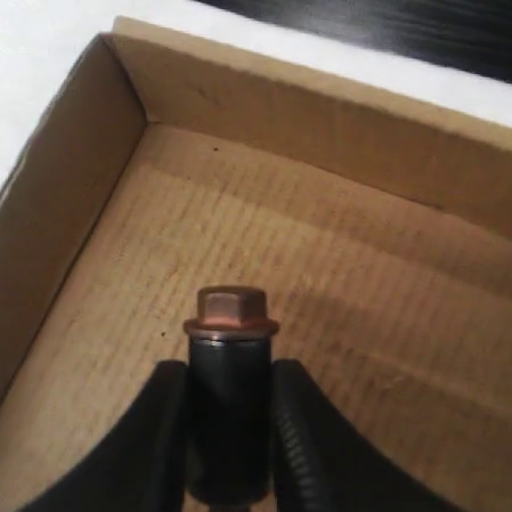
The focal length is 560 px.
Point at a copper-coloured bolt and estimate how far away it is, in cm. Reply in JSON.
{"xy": [232, 310], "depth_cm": 11.0}
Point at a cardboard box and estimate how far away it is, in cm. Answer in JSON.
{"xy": [414, 236], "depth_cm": 15.9}
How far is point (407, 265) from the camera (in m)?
0.157
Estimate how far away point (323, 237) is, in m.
0.164
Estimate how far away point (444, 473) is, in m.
0.142
